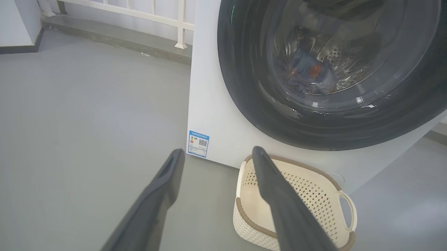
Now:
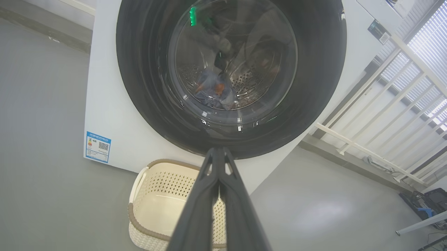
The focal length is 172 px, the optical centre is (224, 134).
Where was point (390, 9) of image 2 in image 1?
out of view
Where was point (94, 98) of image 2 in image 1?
[194, 100]
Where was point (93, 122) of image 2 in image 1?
[194, 122]
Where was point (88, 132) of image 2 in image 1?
[190, 131]
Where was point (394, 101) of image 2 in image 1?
out of view
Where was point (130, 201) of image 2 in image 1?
[237, 196]
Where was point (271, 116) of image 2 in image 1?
[396, 95]
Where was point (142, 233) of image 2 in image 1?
[252, 228]
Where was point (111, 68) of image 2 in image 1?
[208, 69]
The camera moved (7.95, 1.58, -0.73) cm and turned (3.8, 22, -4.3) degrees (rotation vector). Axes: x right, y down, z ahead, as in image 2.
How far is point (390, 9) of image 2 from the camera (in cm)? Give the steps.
Match in image 1: out of view, so can't triangulate
Depth by eye: about 34.7 cm
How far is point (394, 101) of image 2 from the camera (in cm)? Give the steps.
Match in image 1: out of view, so can't triangulate
Depth by eye: about 138.2 cm
